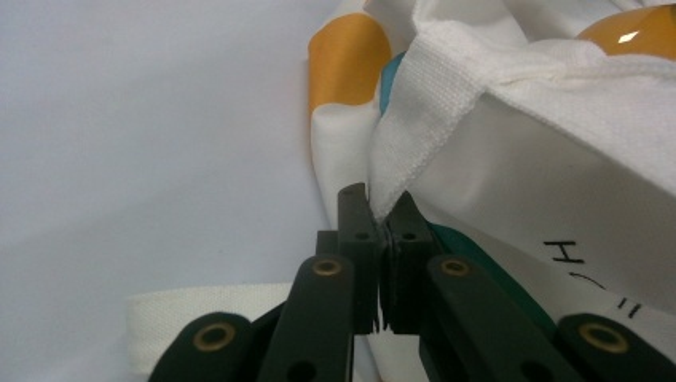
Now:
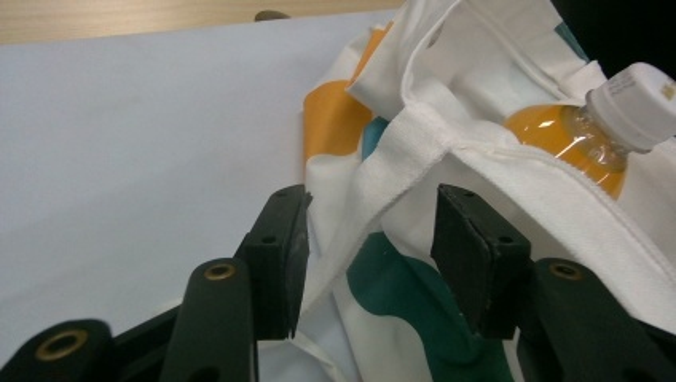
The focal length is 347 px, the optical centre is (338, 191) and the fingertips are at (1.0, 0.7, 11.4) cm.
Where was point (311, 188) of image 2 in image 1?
[318, 145]
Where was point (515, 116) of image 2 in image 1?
[598, 25]
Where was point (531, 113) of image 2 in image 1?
[628, 18]
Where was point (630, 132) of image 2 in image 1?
out of view
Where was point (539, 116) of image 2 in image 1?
[642, 19]
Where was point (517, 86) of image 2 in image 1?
[587, 2]
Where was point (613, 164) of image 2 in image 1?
out of view
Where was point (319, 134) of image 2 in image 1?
[327, 80]
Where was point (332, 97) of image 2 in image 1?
[342, 35]
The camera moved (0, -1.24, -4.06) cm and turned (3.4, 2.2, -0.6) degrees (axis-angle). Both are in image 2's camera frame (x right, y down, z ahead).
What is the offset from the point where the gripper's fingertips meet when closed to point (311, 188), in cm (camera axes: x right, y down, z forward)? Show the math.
Match in image 1: (318, 145)
Lens distortion: small
Without the rotation = (318, 145) rotated by (-3.4, -2.2, 0.6) degrees = (305, 165)
Parallax in y = 165 - 188 = -23 px
Pixels from centre = 165 - 191 = -26 px
Depth = (focal length * move down - pixels from centre * move ahead) / parallax = (347 * (-1.24) - (-26) * (-4.06)) / (-23) = (-430.28 - 105.56) / (-23) = -535.84 / (-23) = 23.3 cm
Right of the camera = (x - centre x) * depth / focal length = (311 - 338) * 23.3 / 347 = -1.8 cm
Down from the camera = (y - centre y) * depth / focal length = (188 - 191) * 23.3 / 347 = -0.2 cm
From the fingertips = (right, down, depth) - fingertips = (-1.8, -0.2, 23.3) - (1.0, 0.7, 11.4) = (-2.8, -0.9, 11.9) cm
Between the fingers? no
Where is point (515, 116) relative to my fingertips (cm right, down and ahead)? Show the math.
Match in image 1: (598, 25)
Lens distortion: small
Without the rotation = (598, 25) rotated by (-3.4, -2.2, 0.6) degrees = (573, 56)
Parallax in y = 56 - 116 = -60 px
Pixels from centre = 56 - 191 = -135 px
Depth = (focal length * move down - pixels from centre * move ahead) / parallax = (347 * (-1.24) - (-135) * (-4.06)) / (-60) = (-430.28 - 548.1) / (-60) = -978.38 / (-60) = 16.3 cm
Right of the camera = (x - centre x) * depth / focal length = (515 - 338) * 16.3 / 347 = 8.3 cm
Down from the camera = (y - centre y) * depth / focal length = (116 - 191) * 16.3 / 347 = -3.5 cm
From the fingertips = (right, down, depth) - fingertips = (8.3, -3.5, 16.3) - (1.0, 0.7, 11.4) = (7.3, -4.2, 4.9) cm
Between the fingers? no
